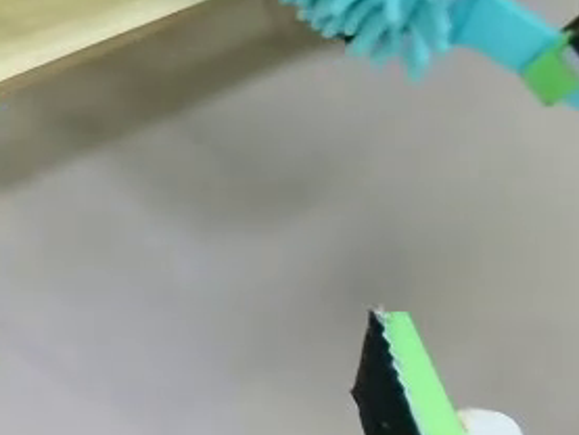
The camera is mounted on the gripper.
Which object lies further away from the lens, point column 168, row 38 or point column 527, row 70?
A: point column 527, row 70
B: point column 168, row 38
B
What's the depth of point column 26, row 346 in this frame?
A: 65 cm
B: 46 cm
B
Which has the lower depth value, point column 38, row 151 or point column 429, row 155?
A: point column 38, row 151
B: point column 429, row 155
A
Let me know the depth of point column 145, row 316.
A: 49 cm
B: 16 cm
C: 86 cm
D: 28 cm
A
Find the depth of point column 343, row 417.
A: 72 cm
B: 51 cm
B
